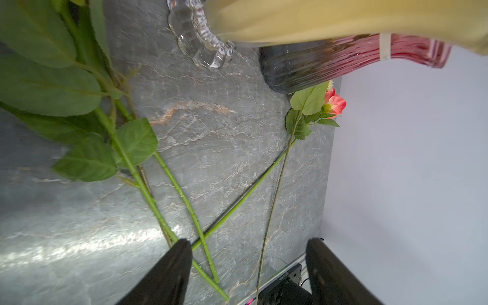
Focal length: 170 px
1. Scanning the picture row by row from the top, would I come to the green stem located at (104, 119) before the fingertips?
Yes.
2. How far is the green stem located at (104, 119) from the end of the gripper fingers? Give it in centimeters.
Around 14 centimeters to the green stem located at (104, 119).
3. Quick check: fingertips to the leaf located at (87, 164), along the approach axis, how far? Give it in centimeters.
Around 4 centimeters forward.
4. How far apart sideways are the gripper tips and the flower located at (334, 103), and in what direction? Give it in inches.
Approximately 9 inches to the right.
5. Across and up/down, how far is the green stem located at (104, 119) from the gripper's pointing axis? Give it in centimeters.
The alignment correction needed for the green stem located at (104, 119) in the end effector's frame is 11 centimeters to the left and 5 centimeters up.
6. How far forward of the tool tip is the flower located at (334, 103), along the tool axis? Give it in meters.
About 0.38 meters.
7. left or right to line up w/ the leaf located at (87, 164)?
Going by the photo, left.
